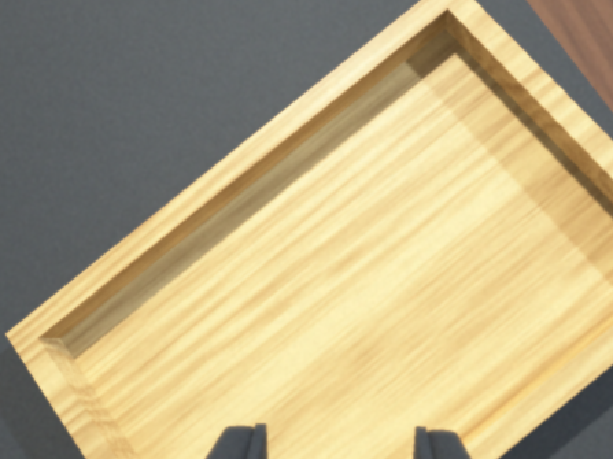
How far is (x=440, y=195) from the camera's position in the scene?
16.2 centimetres

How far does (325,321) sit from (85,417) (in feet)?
0.241

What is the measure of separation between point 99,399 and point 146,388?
0.048 ft

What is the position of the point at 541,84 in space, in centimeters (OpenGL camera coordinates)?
(6.7, 4.2, -15.3)

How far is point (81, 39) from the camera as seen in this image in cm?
20.1

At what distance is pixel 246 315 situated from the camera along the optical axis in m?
0.165

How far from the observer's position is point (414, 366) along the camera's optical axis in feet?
0.500

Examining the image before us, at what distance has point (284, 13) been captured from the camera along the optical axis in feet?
0.619

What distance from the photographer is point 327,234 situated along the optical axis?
0.544ft

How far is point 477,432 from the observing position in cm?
13.9

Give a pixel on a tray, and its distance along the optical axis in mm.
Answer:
[366, 295], 159 mm

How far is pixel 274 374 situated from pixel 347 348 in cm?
2.3

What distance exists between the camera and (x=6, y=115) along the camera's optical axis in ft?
0.655

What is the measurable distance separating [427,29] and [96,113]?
11.3cm

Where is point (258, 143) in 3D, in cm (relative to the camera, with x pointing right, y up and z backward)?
(-1.4, 2.6, -16.5)
